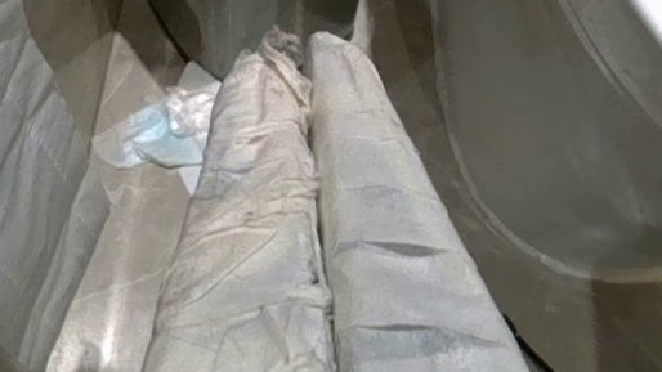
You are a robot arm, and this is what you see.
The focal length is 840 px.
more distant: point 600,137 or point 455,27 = Point 455,27
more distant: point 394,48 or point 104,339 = Point 394,48
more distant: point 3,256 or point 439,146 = Point 439,146
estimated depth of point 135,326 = 70.9cm
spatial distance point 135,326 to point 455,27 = 41.9cm
